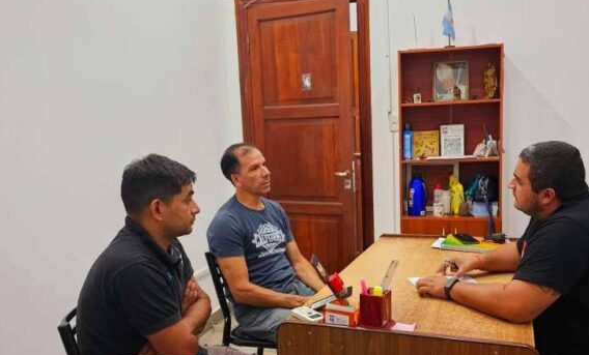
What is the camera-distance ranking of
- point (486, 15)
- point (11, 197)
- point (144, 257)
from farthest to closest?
point (486, 15) → point (11, 197) → point (144, 257)

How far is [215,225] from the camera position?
235 cm

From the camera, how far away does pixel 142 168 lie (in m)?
1.69

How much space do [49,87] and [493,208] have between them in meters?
2.67

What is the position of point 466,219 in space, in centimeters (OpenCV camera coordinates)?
(111, 28, 336)

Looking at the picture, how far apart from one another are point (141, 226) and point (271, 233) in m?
0.94

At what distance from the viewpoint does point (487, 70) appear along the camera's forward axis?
3451 millimetres

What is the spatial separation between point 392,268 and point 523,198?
0.61 metres

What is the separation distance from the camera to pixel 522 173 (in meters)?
1.74

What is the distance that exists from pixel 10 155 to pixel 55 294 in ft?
2.17

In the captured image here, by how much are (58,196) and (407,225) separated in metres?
2.08

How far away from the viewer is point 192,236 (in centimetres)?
359

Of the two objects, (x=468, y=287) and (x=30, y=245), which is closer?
(x=468, y=287)

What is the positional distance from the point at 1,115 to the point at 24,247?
0.56 meters

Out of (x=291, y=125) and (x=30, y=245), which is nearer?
(x=30, y=245)

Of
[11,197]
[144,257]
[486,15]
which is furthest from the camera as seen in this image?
[486,15]

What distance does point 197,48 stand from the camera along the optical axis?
3772 millimetres

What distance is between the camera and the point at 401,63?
11.9ft

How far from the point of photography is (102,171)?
2.82 m

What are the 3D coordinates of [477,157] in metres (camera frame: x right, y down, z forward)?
(1.19, -0.13, 3.38)

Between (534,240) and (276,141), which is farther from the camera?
(276,141)

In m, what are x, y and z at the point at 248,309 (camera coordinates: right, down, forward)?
(-0.20, 0.59, 2.35)

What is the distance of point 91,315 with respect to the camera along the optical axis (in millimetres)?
1550
